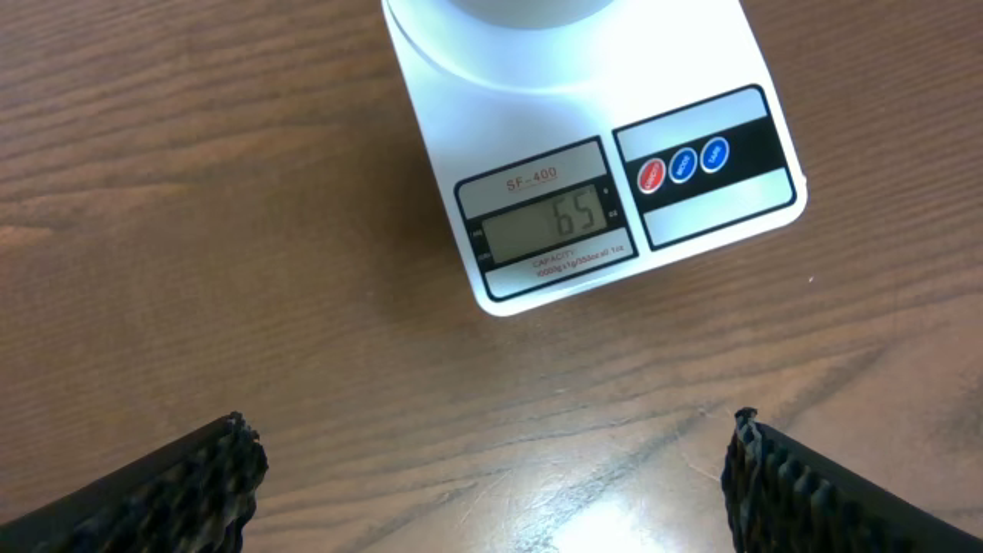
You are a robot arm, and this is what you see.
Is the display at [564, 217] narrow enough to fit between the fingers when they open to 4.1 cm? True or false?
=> true
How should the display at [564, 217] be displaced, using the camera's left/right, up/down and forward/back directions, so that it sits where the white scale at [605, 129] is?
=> right: 1.8 cm / up: 3.8 cm / back: 0.1 cm
